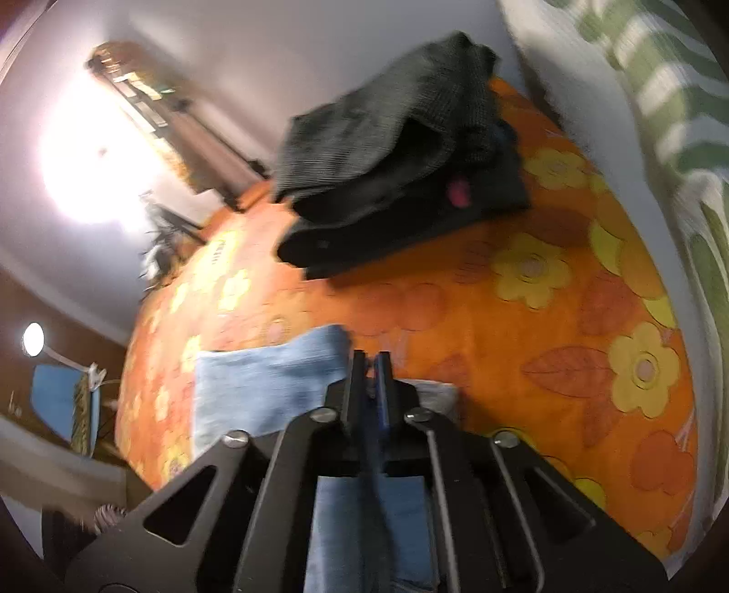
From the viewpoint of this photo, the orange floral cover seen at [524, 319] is 17.2 cm away.
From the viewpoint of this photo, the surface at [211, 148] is 45.8 cm away.
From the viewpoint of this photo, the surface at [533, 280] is 18.0 cm away.
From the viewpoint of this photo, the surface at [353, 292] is 26.4 cm away.
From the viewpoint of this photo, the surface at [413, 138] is 17.0 cm away.
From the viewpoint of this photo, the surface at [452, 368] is 18.5 cm away.
